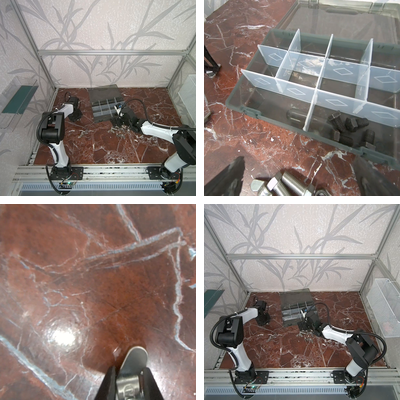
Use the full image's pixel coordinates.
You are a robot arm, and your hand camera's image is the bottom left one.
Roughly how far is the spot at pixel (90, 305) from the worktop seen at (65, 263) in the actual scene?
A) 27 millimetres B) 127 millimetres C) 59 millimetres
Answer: A
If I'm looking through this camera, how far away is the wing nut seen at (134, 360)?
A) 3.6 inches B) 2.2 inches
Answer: A
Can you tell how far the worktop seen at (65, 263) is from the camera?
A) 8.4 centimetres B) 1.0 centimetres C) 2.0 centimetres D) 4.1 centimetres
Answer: A
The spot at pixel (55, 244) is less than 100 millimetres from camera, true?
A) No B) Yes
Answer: B
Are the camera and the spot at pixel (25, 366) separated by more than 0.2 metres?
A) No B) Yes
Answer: A
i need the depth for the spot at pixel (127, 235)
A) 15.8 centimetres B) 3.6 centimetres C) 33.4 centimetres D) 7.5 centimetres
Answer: D
